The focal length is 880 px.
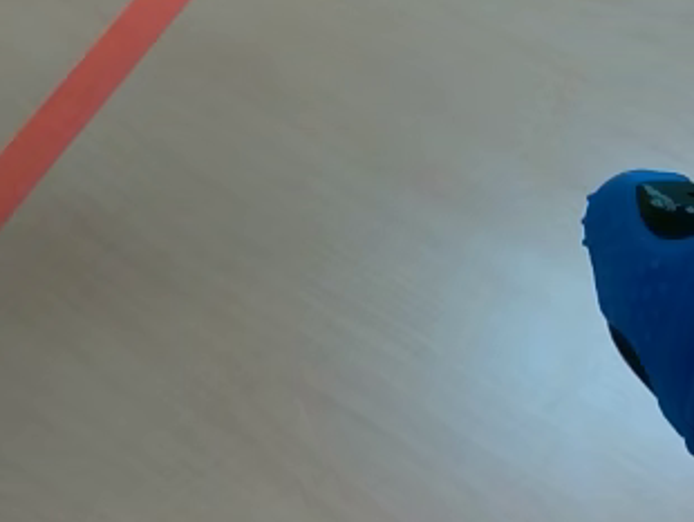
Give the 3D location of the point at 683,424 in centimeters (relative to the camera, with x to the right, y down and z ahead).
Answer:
(3.6, 1.7, 9.7)

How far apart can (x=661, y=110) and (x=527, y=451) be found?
13.8 cm

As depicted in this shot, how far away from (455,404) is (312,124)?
0.116m

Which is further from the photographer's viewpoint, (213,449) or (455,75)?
(455,75)

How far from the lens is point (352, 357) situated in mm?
299

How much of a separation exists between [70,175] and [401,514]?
0.169 m

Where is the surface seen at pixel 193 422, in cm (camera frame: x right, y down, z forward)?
(-5.1, 5.3, 29.2)

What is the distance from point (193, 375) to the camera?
0.977 ft

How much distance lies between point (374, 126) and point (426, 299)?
0.229 ft

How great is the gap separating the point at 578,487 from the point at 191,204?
16.2 centimetres

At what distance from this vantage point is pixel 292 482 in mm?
286

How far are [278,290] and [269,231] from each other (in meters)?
0.022

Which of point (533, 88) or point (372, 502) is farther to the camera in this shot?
point (533, 88)

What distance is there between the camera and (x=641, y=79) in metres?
0.333

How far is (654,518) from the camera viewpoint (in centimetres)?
27.9

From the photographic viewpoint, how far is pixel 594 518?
0.280 meters

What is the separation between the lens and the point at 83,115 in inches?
13.08

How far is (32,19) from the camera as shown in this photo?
0.349 meters

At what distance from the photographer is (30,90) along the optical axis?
0.337 m

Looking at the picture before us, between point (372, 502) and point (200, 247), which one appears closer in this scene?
point (372, 502)

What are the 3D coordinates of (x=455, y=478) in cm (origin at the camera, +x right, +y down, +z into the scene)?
(3.4, 6.8, 28.5)
